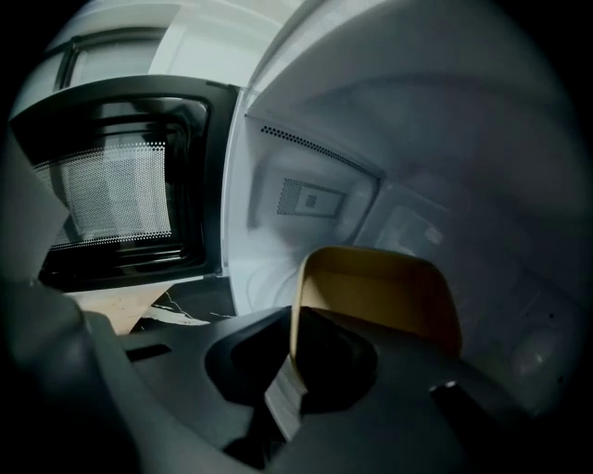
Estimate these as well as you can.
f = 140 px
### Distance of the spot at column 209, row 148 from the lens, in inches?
Estimated at 4.4 inches.

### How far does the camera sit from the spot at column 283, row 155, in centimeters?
14.2 centimeters from the camera.

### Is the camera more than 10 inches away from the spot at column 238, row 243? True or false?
false

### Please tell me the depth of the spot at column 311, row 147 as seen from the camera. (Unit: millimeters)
153 millimeters, roughly.

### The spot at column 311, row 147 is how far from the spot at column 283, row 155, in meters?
They're about 0.039 meters apart.

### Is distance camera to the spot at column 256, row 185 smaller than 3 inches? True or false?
false

